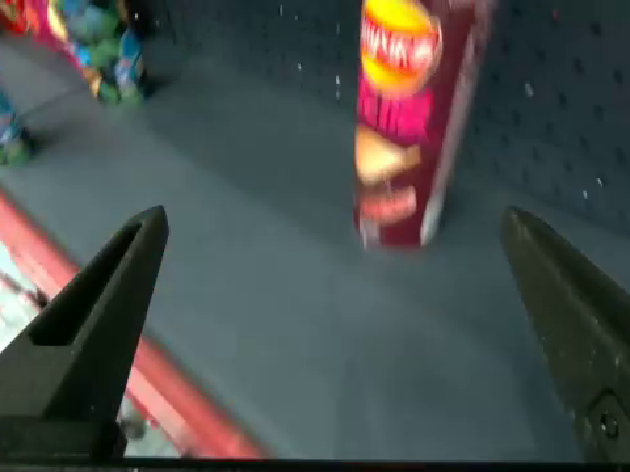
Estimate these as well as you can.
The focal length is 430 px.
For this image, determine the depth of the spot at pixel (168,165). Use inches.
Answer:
16.2 inches
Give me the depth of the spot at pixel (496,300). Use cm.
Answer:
30.7 centimetres
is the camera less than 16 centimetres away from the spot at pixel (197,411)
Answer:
No
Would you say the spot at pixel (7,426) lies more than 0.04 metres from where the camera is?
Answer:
Yes
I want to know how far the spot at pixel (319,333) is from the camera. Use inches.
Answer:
11.4 inches
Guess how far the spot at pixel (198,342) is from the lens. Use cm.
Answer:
28.5 centimetres
